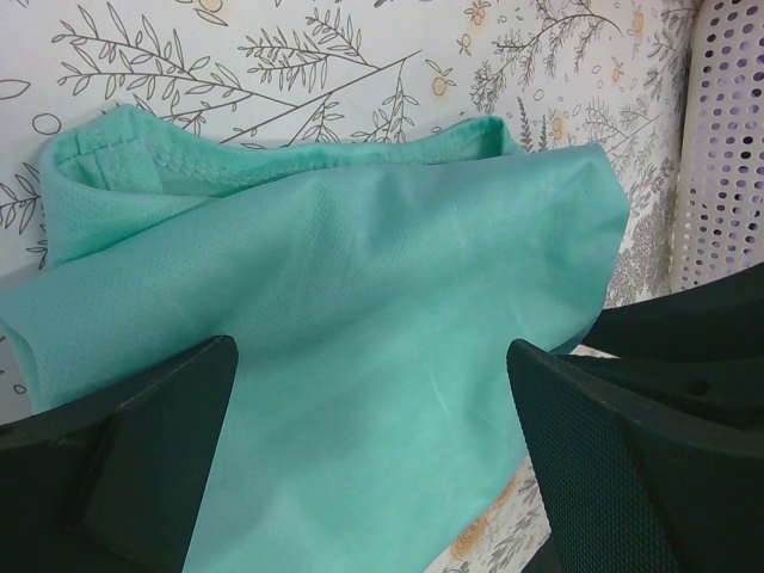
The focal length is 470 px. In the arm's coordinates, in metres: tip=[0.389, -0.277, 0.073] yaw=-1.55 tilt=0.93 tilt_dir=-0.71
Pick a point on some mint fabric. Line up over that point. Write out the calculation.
Mint fabric: at (373, 275)
Where the gripper would land: (329, 331)
Gap right in the image ≈ 0.012 m
Gap up in the image ≈ 0.020 m
Image right, in the arm's axes = (cos(yaw), sin(yaw)) = (cos(-1.55), sin(-1.55)) = (0.021, -1.000)
Image up, in the arm's axes = (-sin(yaw), cos(yaw)) = (1.000, 0.021)
Move = gap right × image right + gap up × image up = 0.012 × (0.021, -1.000) + 0.020 × (1.000, 0.021) = (0.020, -0.012) m
Goal = tip + move = (0.389, -0.277) + (0.020, -0.012) = (0.409, -0.289) m
Length of the move = √(0.020² + (-0.012)²) = 0.023 m
Lined up before moving (within 0.02 m)? 0.023 ≥ 0.02, so no
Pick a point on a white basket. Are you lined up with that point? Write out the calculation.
White basket: at (720, 202)
Where the gripper would land: (329, 331)
Gap right in the image ≈ 0.396 m
Gap up in the image ≈ 0.034 m
Image right, in the arm's axes = (cos(yaw), sin(yaw)) = (cos(-1.55), sin(-1.55)) = (0.021, -1.000)
Image up, in the arm's axes = (-sin(yaw), cos(yaw)) = (1.000, 0.021)
Move = gap right × image right + gap up × image up = 0.396 × (0.021, -1.000) + 0.034 × (1.000, 0.021) = (0.042, -0.395) m
Goal = tip + move = (0.389, -0.277) + (0.042, -0.395) = (0.431, -0.672) m
Length of the move = √(0.042² + (-0.395)²) = 0.397 m
Lined up (within 0.02 m)? 0.397 ≥ 0.02, so no
